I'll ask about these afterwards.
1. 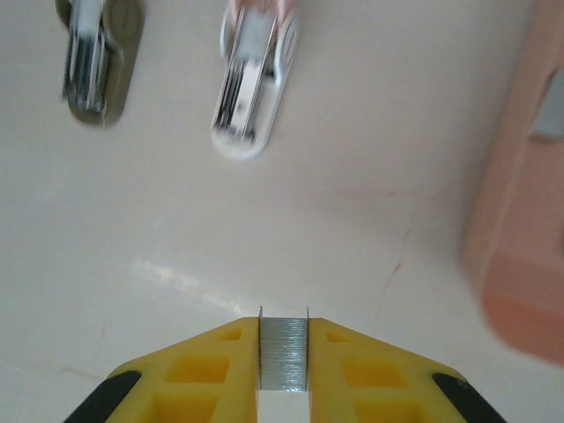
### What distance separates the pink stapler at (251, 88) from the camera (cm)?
14.8 centimeters

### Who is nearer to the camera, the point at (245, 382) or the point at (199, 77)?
the point at (245, 382)

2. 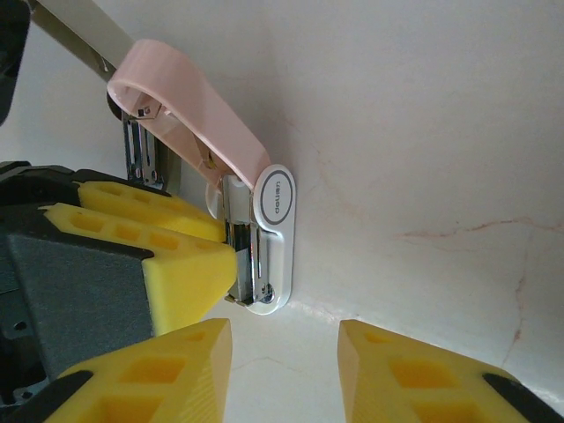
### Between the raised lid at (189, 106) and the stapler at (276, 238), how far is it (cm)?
6.1 centimeters

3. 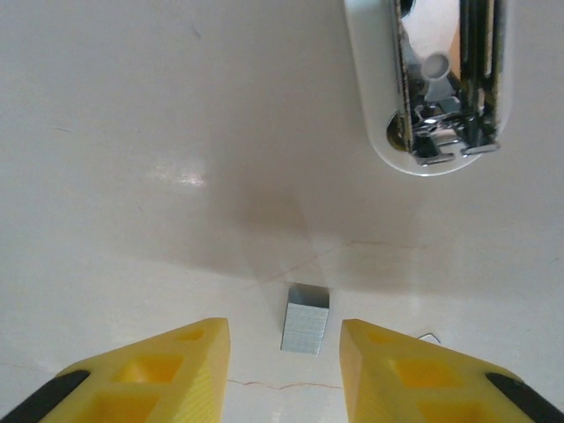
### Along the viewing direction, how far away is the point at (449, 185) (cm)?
8.3 centimeters

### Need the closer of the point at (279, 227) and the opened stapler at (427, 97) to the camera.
the opened stapler at (427, 97)

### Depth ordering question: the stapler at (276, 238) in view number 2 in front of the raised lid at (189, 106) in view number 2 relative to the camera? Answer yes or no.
no

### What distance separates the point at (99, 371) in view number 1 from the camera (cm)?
19.9 centimeters

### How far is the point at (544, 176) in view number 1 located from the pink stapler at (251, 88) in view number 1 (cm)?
13.0 centimeters

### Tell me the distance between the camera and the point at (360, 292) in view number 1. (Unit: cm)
16.5 centimeters

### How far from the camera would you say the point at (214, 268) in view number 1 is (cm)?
17.8 centimeters

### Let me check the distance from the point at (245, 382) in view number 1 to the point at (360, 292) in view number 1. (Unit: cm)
11.4 centimeters

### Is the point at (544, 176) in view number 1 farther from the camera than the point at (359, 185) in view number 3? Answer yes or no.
yes

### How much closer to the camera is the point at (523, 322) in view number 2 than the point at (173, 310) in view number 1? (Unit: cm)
8.2 centimeters

